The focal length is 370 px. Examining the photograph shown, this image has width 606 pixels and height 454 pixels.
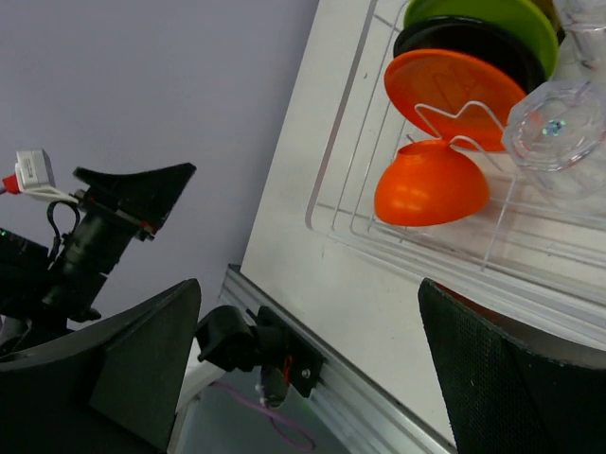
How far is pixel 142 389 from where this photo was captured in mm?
98

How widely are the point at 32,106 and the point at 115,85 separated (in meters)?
0.13

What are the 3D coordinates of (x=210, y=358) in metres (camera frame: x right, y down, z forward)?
(-0.140, 0.177, 0.521)

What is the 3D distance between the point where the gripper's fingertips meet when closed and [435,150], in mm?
244

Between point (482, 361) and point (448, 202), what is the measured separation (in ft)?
0.82

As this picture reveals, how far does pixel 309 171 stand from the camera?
2.268 ft

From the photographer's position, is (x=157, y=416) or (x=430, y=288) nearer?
(x=157, y=416)

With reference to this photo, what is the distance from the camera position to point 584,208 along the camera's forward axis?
305mm

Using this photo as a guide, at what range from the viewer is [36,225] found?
0.64 m

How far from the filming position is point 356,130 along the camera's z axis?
0.60m

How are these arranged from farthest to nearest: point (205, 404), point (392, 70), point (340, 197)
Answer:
point (205, 404)
point (340, 197)
point (392, 70)

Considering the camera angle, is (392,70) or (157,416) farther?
(392,70)

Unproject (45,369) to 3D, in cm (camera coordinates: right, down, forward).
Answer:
(-4.7, 2.4, 6.5)

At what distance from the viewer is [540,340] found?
86 mm

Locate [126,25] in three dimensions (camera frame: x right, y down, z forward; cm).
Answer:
(-32.2, -36.4, 64.3)

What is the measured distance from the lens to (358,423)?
0.47 m

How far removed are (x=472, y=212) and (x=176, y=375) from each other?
290mm

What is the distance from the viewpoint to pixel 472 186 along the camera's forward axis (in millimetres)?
334

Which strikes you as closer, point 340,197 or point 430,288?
point 430,288

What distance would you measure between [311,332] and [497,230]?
0.33 m

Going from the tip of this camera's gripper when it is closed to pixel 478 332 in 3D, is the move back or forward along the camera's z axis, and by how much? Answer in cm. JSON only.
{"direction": "back", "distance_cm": 5.1}

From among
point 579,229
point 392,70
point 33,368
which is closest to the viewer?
point 33,368

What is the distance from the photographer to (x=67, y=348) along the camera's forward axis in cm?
8.1

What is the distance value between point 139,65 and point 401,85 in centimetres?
52.0

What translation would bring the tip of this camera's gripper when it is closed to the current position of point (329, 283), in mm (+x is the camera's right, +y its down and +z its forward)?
(30, 60, 429)

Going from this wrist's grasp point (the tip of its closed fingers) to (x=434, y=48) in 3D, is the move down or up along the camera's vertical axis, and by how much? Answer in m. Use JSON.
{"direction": "up", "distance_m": 0.176}

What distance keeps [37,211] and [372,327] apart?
0.59 m
